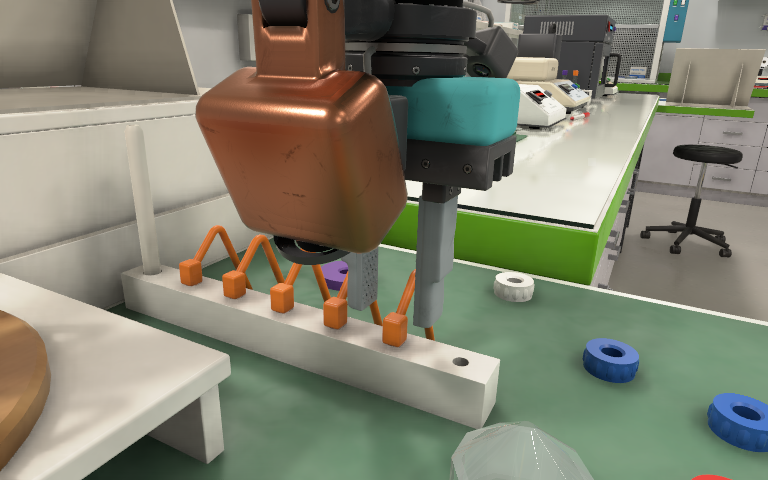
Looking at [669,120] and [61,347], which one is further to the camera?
[669,120]

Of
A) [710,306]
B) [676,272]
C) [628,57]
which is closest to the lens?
[710,306]

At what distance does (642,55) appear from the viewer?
4379 millimetres

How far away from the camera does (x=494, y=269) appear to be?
0.50 meters

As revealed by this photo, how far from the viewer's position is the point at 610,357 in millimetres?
333

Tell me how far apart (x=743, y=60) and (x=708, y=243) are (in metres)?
1.10

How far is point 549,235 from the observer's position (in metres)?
0.50

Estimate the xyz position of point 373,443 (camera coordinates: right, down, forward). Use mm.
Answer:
(-6, 107, 273)

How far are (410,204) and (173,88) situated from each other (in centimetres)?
26.4

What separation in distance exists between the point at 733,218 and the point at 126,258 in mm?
4109

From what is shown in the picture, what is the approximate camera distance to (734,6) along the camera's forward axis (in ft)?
13.55

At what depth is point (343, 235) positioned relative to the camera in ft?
0.63

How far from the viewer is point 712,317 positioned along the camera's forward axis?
41.9 cm

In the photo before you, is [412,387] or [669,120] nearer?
[412,387]

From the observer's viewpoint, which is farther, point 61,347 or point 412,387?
point 412,387

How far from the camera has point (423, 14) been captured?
0.22 metres

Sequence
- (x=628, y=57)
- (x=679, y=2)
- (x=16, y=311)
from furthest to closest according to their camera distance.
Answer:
1. (x=628, y=57)
2. (x=679, y=2)
3. (x=16, y=311)

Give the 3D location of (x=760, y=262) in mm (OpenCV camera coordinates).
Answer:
(2020, 121, 2793)

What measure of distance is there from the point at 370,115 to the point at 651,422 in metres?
0.24

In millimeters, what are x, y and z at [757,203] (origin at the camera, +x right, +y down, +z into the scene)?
(2804, -274, 3910)

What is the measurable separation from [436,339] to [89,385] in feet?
0.74

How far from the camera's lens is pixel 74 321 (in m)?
0.27

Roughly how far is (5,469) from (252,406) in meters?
0.14
